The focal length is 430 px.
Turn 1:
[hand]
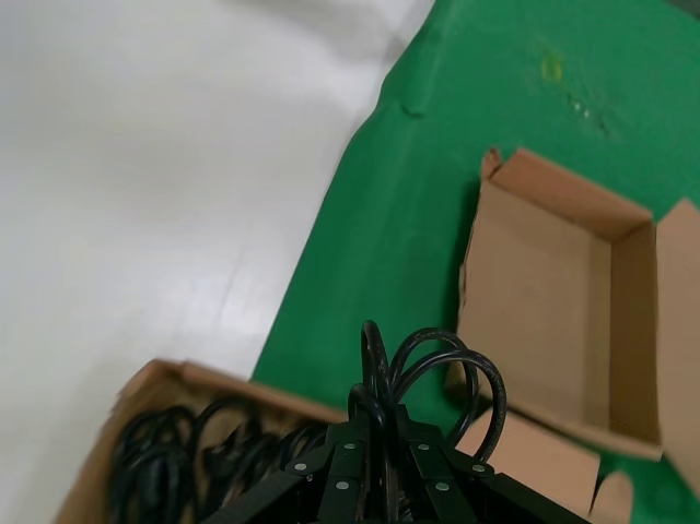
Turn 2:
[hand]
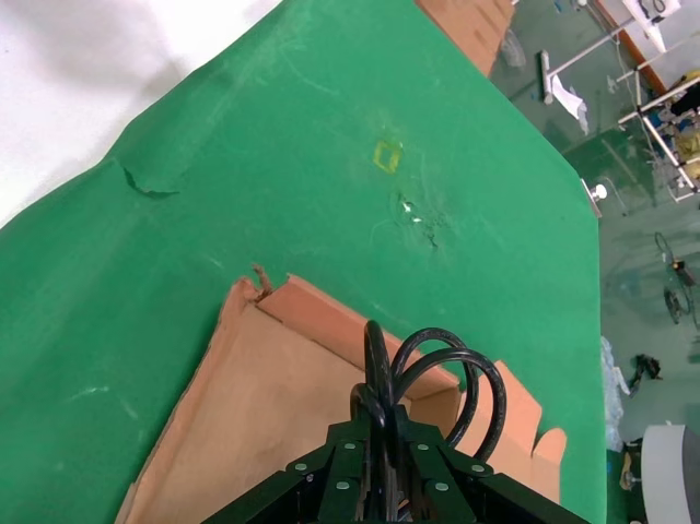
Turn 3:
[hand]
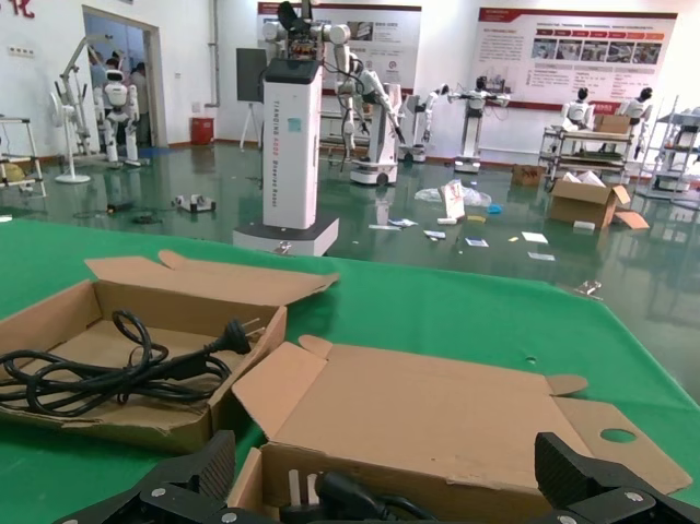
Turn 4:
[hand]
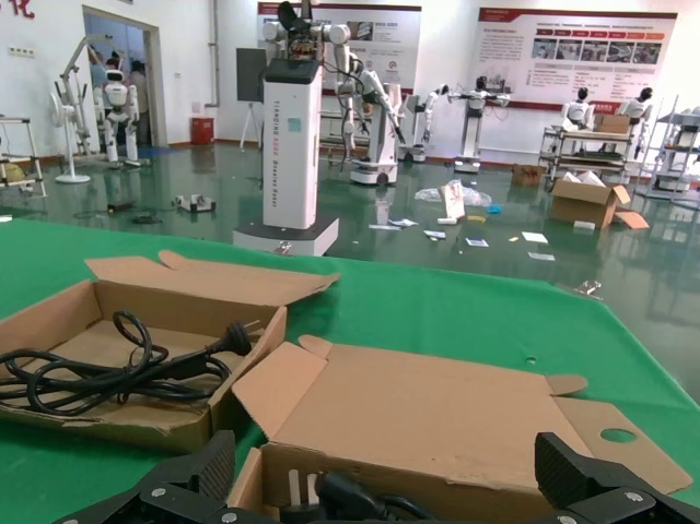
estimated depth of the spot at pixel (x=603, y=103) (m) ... 6.264
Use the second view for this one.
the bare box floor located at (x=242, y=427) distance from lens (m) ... 0.295
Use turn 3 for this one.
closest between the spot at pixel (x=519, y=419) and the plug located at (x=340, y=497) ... plug located at (x=340, y=497)
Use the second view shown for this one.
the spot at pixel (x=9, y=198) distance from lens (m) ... 0.265
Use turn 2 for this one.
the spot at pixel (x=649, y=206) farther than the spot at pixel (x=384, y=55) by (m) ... 3.006
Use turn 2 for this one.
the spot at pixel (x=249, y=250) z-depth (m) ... 0.347
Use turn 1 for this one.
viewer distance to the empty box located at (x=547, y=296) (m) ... 0.446
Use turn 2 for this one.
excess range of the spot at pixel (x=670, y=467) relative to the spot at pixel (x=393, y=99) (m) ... 1.223
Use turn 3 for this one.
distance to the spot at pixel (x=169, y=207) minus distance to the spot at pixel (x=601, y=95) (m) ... -2.124
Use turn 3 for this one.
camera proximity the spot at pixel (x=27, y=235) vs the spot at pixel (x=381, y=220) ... spot at pixel (x=27, y=235)
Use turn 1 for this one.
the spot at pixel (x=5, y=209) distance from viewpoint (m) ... 0.334
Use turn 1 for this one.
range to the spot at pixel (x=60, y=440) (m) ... 0.292
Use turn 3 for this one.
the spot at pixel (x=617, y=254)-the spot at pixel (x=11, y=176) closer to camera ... spot at pixel (x=617, y=254)
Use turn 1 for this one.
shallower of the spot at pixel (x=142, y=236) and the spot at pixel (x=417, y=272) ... spot at pixel (x=142, y=236)
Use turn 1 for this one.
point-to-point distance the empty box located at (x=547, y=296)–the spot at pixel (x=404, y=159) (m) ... 0.207
